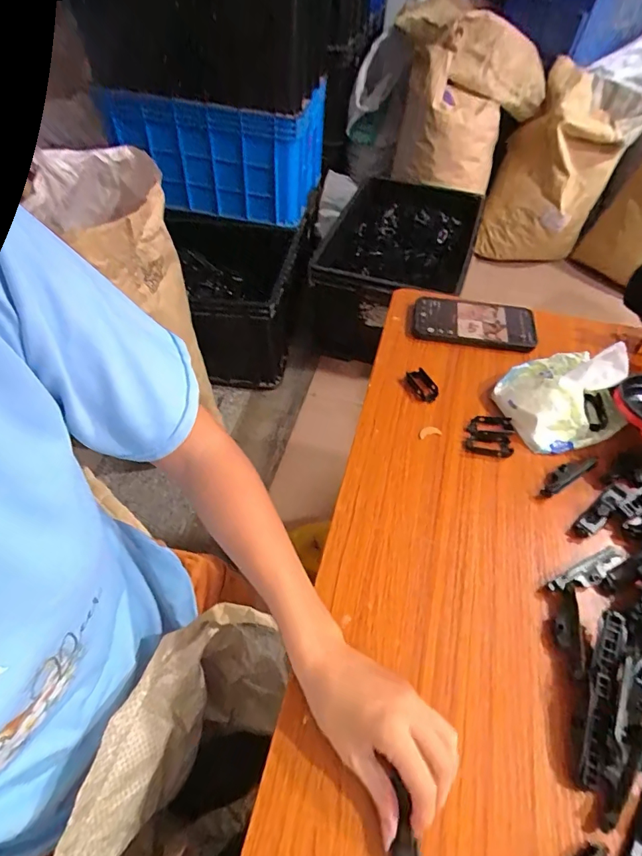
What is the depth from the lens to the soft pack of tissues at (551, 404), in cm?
50.3
